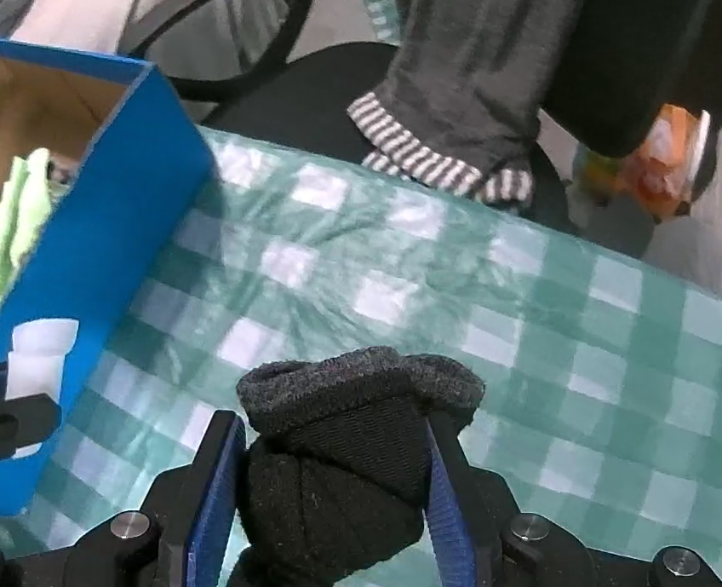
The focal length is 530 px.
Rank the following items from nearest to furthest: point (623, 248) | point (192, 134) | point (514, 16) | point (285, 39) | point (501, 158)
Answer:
point (192, 134) < point (623, 248) < point (514, 16) < point (501, 158) < point (285, 39)

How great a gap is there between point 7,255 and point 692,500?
0.480 m

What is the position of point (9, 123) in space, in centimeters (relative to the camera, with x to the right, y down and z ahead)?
(-32.5, -16.0, 39.3)

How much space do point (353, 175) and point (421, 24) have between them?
0.340 meters

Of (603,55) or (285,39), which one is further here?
(285,39)

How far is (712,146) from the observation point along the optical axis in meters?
0.918

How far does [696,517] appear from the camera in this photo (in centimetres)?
25.7

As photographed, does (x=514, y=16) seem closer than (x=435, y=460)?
No

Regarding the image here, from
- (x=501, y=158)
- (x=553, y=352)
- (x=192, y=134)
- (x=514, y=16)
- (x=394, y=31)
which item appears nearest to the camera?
(x=553, y=352)

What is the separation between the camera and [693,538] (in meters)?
0.252

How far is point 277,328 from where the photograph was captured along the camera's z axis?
1.081 ft

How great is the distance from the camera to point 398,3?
0.594 m

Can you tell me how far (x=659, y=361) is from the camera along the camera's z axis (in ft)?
0.968

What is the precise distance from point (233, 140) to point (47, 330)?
252 mm

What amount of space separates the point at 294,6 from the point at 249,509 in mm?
735

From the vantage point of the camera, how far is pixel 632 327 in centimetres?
30.4

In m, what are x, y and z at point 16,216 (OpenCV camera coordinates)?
(-0.240, -0.055, 0.309)

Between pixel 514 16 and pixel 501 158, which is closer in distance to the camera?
pixel 514 16

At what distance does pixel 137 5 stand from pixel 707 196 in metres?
1.245

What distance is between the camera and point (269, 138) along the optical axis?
25.88 inches

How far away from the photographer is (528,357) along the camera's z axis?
307 mm

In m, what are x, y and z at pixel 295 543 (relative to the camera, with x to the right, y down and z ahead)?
(-0.013, 0.052, 0.101)

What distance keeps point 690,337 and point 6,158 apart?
58.4 centimetres
